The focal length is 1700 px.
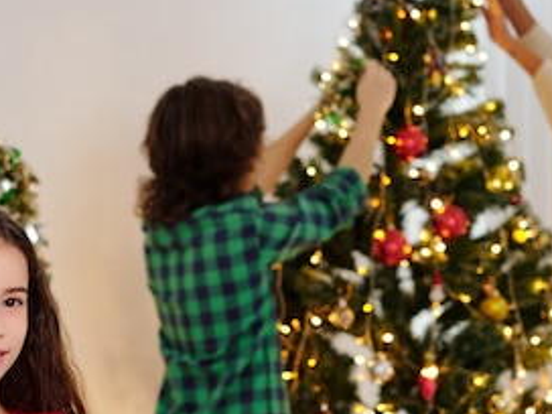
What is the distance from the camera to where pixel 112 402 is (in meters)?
4.82

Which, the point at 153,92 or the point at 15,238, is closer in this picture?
the point at 15,238

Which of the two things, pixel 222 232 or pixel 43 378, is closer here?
pixel 43 378

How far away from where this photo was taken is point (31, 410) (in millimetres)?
2185

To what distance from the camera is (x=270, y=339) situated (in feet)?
12.6

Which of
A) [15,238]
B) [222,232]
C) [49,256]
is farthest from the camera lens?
[49,256]

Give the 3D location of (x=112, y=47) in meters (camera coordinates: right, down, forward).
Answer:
(-0.47, -0.45, 4.86)

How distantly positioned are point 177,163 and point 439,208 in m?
0.69

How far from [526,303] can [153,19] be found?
1.49 meters

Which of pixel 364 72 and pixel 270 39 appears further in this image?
pixel 270 39

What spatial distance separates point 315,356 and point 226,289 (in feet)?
1.49

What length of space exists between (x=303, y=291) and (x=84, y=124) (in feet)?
3.40

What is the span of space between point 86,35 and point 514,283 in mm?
1463

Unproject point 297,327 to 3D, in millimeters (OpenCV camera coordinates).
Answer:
(52, 295, 4144)

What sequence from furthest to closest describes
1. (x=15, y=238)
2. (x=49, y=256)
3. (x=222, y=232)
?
(x=49, y=256), (x=222, y=232), (x=15, y=238)

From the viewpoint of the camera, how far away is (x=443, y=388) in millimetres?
4035

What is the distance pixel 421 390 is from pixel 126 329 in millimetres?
1134

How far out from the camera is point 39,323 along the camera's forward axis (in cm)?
219

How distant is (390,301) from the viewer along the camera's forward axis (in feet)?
13.6

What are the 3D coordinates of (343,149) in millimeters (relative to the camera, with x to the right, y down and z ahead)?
(165, -140, 4130)

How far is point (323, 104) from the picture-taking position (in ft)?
13.6

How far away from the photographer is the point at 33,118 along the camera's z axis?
4689 mm

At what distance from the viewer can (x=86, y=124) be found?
479 centimetres
